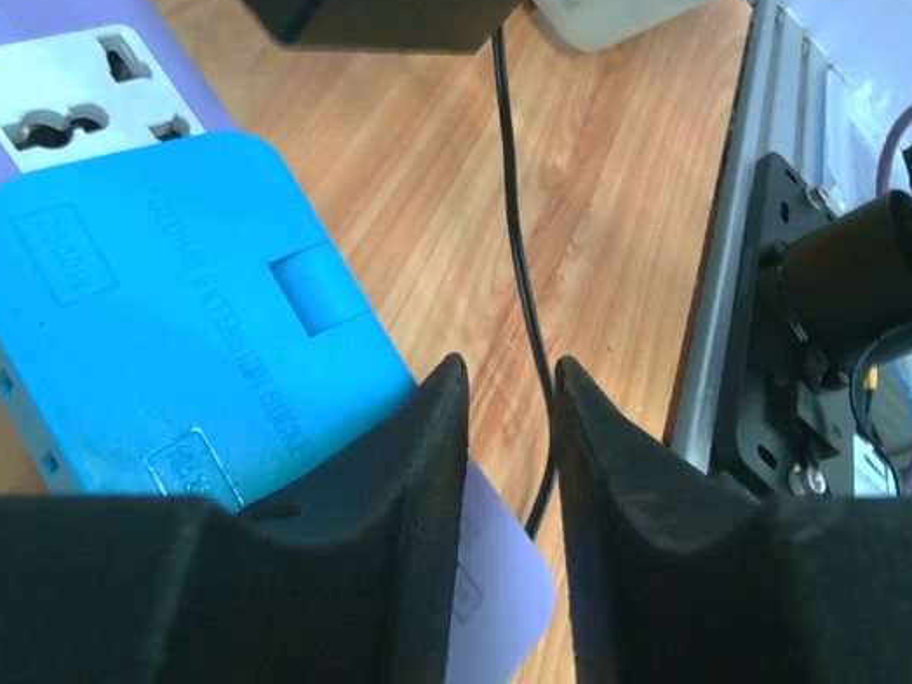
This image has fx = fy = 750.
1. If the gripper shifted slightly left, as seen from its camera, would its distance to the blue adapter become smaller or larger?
smaller
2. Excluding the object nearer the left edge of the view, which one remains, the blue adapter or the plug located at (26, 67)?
the blue adapter
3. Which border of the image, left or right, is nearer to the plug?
left
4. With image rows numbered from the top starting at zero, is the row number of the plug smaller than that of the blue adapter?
yes
